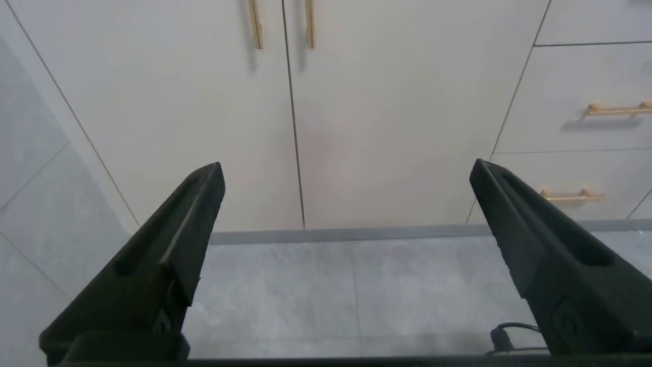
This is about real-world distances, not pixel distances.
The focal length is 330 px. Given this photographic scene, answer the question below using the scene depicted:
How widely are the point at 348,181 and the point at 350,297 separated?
0.304 m

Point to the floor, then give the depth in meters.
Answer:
(336,296), 0.832 meters

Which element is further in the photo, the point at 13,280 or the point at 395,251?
the point at 395,251

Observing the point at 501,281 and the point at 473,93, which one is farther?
the point at 501,281

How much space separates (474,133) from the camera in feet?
2.150

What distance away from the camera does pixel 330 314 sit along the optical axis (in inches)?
31.47

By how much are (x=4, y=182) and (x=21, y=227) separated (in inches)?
3.04

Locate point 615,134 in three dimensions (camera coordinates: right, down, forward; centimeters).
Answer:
(61.4, -10.8, 68.7)

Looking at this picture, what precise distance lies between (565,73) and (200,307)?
0.925 m

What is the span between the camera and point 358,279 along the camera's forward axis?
86.1 cm

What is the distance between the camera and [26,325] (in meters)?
0.531

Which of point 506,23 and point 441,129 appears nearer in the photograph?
point 506,23

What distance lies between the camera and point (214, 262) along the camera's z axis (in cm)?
90.4

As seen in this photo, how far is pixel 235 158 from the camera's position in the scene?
0.674 metres

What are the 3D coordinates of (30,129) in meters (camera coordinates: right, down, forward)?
(-0.484, -0.091, 0.535)

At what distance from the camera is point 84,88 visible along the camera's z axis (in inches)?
21.77

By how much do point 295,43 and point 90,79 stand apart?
34.8 cm

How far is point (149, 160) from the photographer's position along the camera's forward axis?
66.6cm
